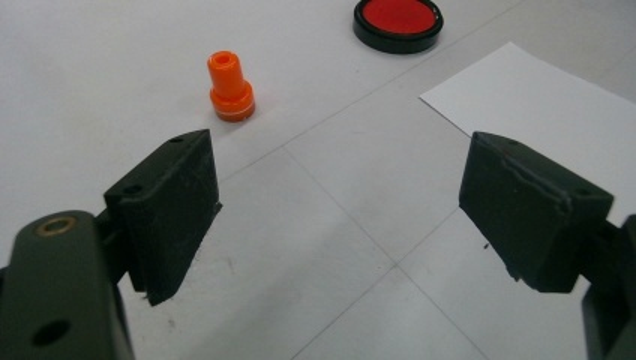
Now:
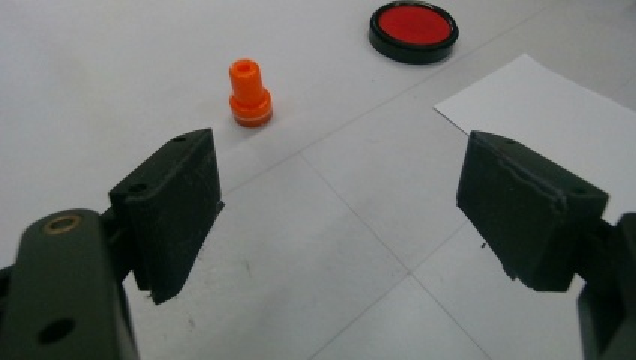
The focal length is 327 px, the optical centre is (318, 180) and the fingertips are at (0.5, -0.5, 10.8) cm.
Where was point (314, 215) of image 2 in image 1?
[298, 209]
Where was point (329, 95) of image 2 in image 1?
[312, 87]
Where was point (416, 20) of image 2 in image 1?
[400, 9]
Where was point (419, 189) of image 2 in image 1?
[405, 180]
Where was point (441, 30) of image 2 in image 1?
[426, 19]
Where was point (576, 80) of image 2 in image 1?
[563, 67]
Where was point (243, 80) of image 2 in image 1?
[222, 73]
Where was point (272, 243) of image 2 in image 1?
[255, 239]
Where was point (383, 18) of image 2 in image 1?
[366, 8]
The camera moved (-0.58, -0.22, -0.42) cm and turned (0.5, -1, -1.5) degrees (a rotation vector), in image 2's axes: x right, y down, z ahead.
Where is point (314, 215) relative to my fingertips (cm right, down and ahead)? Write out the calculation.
Match in image 1: (298, 209)
Lens distortion: small
Without the rotation = (298, 209) rotated by (-0.5, 1, 1.5) degrees = (303, 211)
Parallax in x = 303 - 314 = -11 px
Pixels from centre = 303 - 318 = -15 px
Depth = (focal length · move right - pixels from centre · move ahead) / parallax = (327 · (-0.58) - (-15) · (-0.42)) / (-11) = (-189.66 - 6.3) / (-11) = -195.96 / (-11) = 17.8 cm
Right of the camera = (x - centre x) · depth / focal length = (314 - 318) · 17.8 / 327 = -0.2 cm
Down from the camera = (y - centre y) · depth / focal length = (215 - 180) · 17.8 / 327 = 1.9 cm
Offset = (right, down, depth) - fingertips = (-0.2, 1.9, 17.8) - (0.5, -0.5, 10.8) = (-0.7, 2.4, 7.0) cm
Between the fingers? no
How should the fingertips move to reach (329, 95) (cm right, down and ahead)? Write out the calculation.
Match in image 1: (312, 87)
Lens distortion: small
Without the rotation = (312, 87) rotated by (-0.5, 1, 1.5) degrees = (320, 90)
Parallax in x = 320 - 329 = -9 px, too small to triangulate
Estimated depth ≈ 22.3 cm
Right of the camera = (x - centre x) · depth / focal length = (329 - 318) · 22.3 / 327 = 0.8 cm
Down from the camera = (y - centre y) · depth / focal length = (95 - 180) · 22.3 / 327 = -5.8 cm
Offset = (right, down, depth) - fingertips = (0.8, -5.8, 22.3) - (0.5, -0.5, 10.8) = (0.3, -5.3, 11.5) cm
Between the fingers? no
